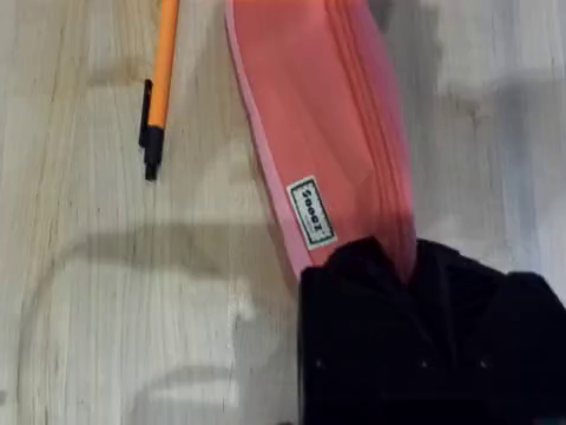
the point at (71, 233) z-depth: 0.259 meters.
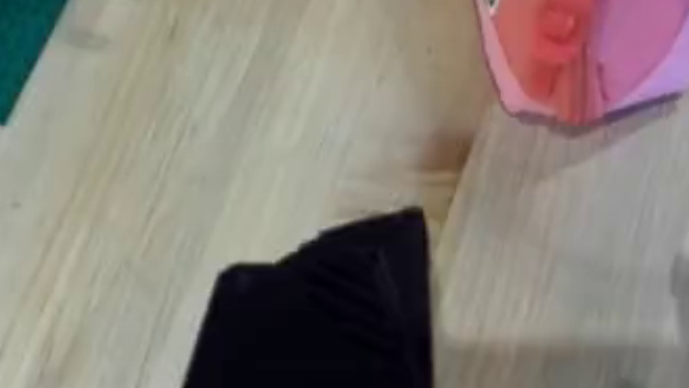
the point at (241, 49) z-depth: 0.341 meters.
